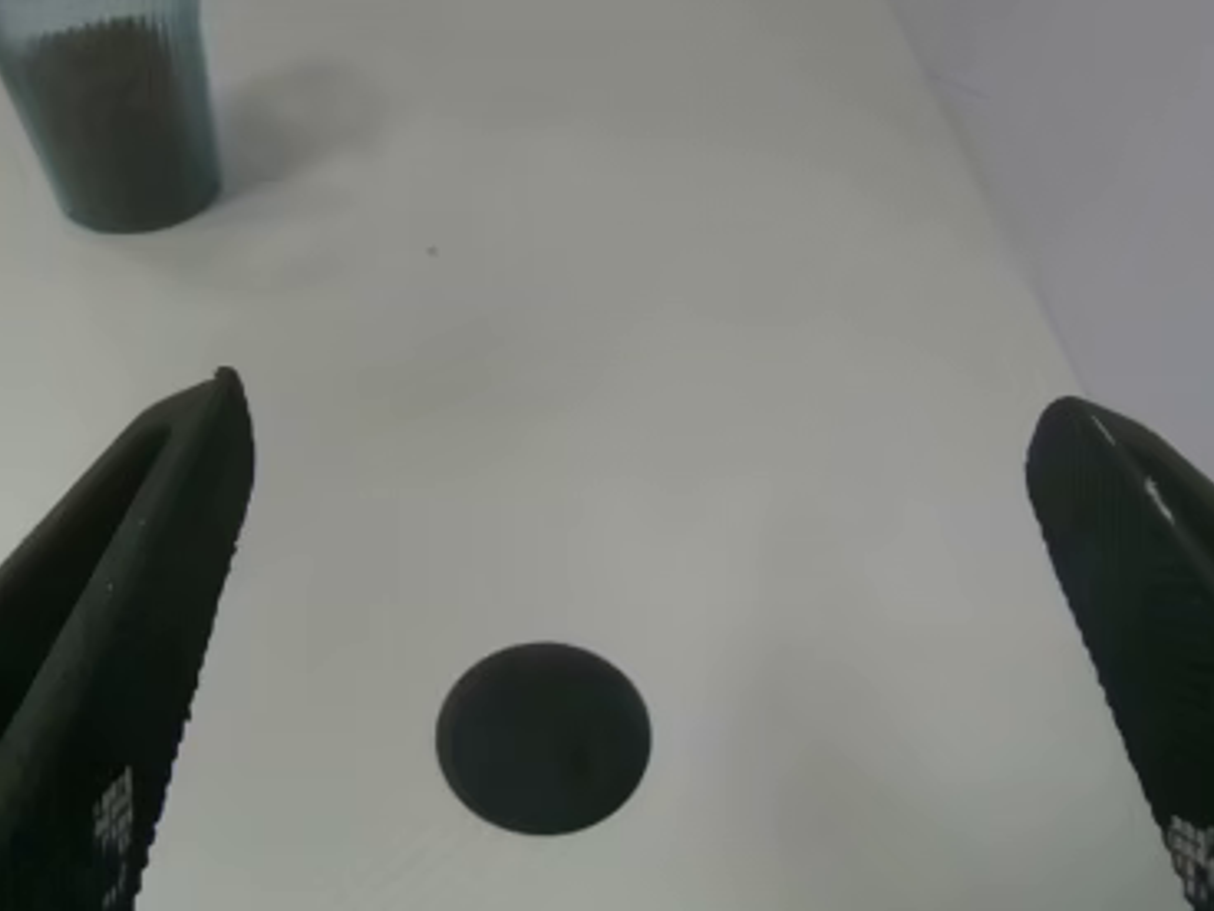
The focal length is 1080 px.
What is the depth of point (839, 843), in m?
0.272
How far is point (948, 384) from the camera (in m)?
0.394
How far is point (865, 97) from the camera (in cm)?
54.1
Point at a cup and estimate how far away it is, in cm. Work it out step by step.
Pixel: (94, 64)
Endpoints: (11, 99), (198, 16)
Apparent span = √((198 − 11)² + (99 − 16)²) = 205 px
Actual span ≈ 7.6 cm
Distance = focal length × actual span ÷ apparent span = 1080 × 7.6 ÷ 205 = 40.0 cm
